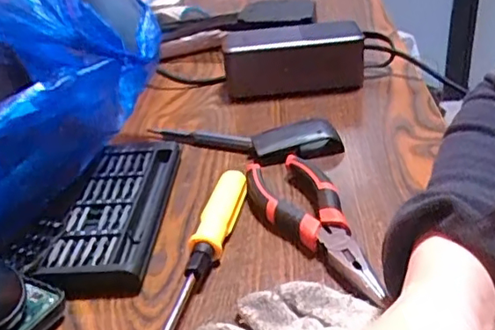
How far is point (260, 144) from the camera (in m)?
0.44
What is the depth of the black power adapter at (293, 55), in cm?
52.0
